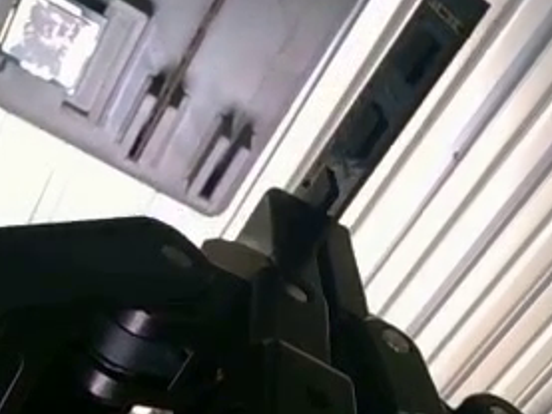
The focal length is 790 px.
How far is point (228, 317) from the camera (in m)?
0.113
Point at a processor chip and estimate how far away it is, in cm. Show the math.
Position in the image: (52, 32)
Edge pixels: (11, 16), (93, 57)
Apparent size = √((93 - 11)² + (57 - 16)²) = 92 px
Real size ≈ 3.7 cm
Depth = focal length · real size / apparent size = 790 · 3.7 / 92 = 31.8 cm
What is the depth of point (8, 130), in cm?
36.9
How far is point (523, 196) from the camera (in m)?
0.381
